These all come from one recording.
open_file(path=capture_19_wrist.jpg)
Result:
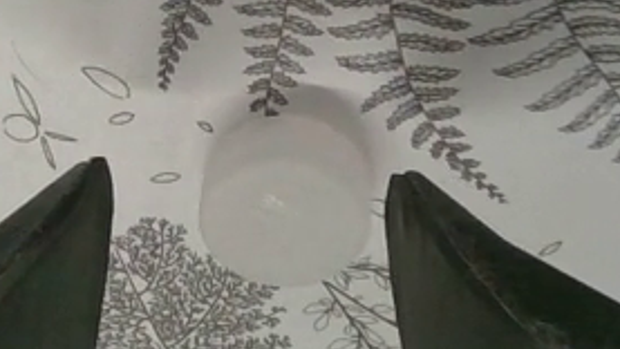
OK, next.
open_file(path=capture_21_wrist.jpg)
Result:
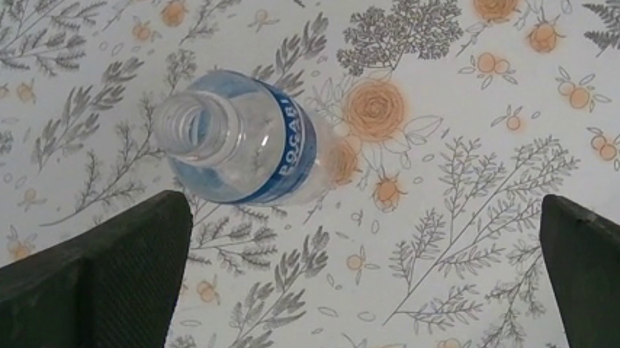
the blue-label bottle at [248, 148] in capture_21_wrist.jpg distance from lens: 24.9 centimetres
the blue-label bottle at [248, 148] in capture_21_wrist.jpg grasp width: 6.0 centimetres
